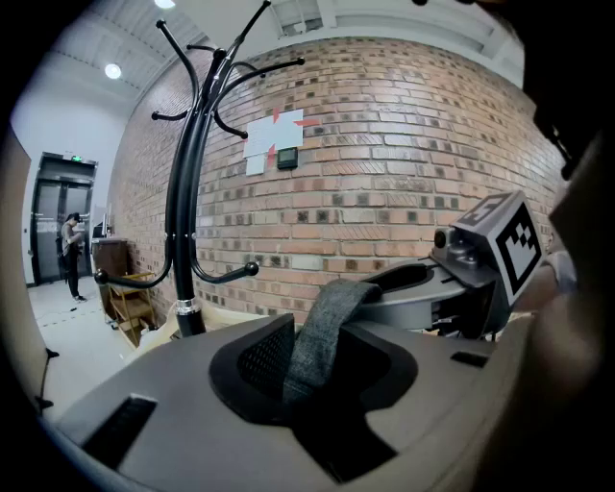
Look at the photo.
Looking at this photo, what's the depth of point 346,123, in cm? 47.5 cm.
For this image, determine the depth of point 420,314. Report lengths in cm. 8.5 cm.
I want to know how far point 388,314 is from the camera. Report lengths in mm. 94 mm.
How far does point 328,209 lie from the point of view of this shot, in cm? 51.6 cm.
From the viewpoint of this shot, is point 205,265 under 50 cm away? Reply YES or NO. NO.
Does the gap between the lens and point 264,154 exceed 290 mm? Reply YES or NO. YES.
